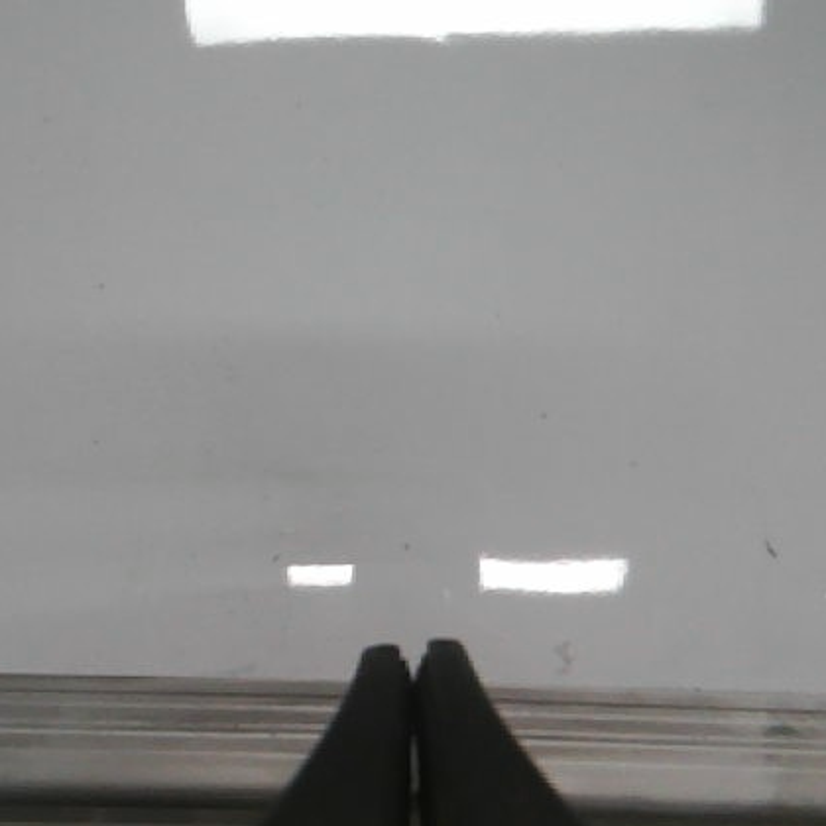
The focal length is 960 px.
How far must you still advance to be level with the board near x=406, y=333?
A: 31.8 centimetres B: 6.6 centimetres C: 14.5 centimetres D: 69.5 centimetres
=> B
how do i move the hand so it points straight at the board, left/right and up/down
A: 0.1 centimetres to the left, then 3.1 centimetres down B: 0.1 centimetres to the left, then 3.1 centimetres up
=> B
